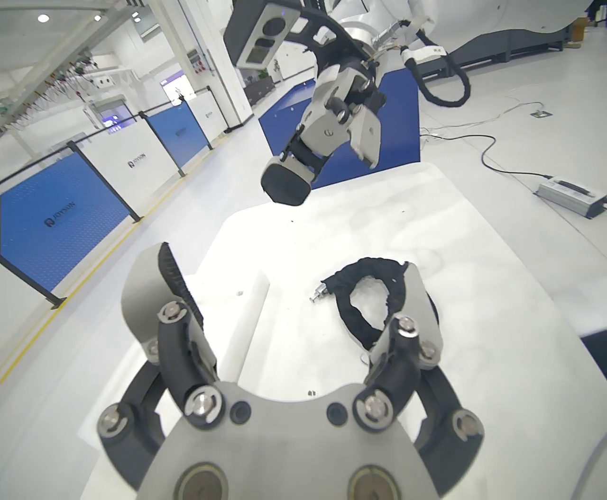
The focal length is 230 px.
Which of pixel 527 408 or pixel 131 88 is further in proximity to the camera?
pixel 131 88

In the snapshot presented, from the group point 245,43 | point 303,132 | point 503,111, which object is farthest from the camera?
point 503,111

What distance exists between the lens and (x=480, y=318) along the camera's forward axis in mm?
260

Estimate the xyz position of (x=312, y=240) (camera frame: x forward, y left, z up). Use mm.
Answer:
(487, -48, 30)

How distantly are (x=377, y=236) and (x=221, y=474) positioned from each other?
427 mm

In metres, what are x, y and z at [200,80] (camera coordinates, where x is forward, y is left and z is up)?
(4.810, 1.989, 3.834)

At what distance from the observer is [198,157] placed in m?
4.771

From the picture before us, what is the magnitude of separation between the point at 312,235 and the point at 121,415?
456mm

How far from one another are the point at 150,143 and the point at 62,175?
1646 millimetres

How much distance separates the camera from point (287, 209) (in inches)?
24.64

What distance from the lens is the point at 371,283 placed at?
0.354 m

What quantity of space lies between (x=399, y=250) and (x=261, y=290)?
249 millimetres

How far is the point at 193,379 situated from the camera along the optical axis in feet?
0.218

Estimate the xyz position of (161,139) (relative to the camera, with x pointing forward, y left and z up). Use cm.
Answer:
(392.5, 228.8, 203.8)

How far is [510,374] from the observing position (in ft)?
0.689

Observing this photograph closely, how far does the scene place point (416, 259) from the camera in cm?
35.7

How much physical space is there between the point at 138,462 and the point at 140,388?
1.01 inches

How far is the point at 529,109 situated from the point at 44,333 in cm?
489.9

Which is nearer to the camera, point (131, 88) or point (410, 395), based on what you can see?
point (410, 395)

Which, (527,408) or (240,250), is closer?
(527,408)

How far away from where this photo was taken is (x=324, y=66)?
0.225 m

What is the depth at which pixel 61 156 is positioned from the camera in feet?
8.522

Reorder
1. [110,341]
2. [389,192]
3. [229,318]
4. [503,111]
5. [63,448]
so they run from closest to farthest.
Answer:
[229,318] → [389,192] → [63,448] → [110,341] → [503,111]
